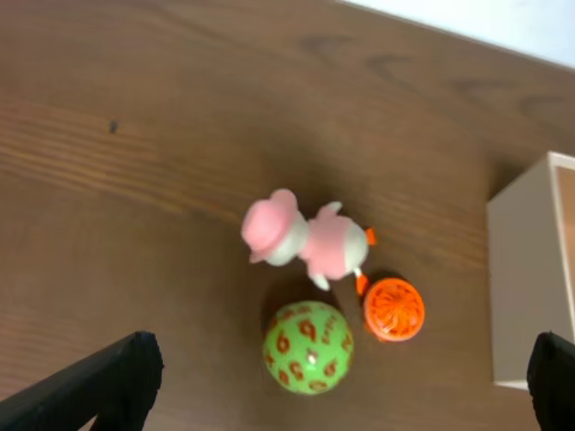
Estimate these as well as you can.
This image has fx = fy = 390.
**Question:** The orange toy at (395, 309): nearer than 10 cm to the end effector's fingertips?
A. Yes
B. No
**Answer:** B

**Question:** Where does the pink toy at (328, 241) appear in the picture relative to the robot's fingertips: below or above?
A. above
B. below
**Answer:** A

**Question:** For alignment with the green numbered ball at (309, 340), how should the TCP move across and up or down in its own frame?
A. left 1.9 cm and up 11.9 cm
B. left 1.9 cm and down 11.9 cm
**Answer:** B

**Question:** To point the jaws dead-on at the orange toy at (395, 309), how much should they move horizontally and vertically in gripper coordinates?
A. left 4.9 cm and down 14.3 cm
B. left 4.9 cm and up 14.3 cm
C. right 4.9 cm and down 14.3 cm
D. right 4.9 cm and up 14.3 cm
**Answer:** C

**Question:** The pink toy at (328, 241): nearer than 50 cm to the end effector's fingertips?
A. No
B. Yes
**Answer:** B

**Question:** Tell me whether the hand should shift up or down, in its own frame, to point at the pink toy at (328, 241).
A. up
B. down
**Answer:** B

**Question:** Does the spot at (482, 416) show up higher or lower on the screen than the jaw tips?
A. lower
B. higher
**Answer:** A

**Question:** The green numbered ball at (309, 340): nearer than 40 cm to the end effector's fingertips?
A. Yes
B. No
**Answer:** A

